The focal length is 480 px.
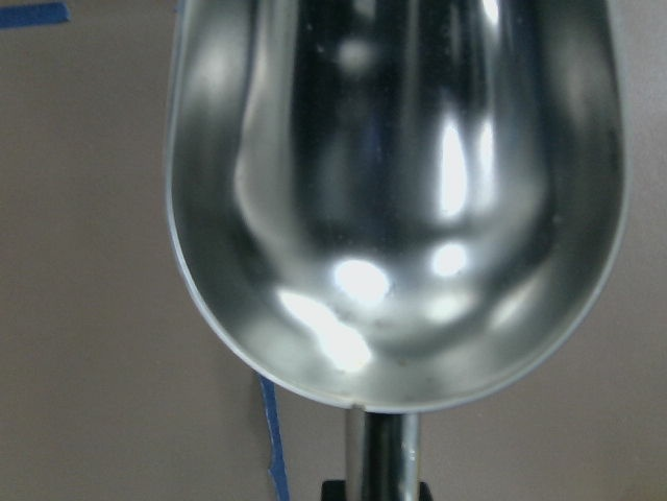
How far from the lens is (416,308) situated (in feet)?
0.387

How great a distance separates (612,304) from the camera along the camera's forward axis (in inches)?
10.53

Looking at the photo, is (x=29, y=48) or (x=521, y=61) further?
(x=29, y=48)

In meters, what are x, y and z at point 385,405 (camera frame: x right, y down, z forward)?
(0.011, 0.035, 0.108)

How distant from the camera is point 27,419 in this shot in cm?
24.4

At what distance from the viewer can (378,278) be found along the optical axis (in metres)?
0.120

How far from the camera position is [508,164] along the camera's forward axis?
0.398 ft

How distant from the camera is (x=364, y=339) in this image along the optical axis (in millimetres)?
116

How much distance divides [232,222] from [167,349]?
0.149 meters

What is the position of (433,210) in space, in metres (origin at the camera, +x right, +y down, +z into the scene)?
(0.025, -0.010, 0.121)

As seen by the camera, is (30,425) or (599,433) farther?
(599,433)

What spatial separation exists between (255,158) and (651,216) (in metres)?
0.237

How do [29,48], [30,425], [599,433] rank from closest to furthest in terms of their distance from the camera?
[29,48] < [30,425] < [599,433]

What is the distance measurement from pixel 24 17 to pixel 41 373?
16.8 centimetres

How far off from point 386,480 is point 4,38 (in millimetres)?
239

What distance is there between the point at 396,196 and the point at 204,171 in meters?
0.048

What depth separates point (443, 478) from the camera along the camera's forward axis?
0.898ft

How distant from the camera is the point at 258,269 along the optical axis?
121 millimetres

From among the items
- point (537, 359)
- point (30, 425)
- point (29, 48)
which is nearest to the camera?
point (537, 359)

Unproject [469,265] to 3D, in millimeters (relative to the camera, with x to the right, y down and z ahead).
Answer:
(33, 4, 119)

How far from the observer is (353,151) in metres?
0.124

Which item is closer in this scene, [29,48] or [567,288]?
[567,288]

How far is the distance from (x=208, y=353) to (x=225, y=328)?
0.143m
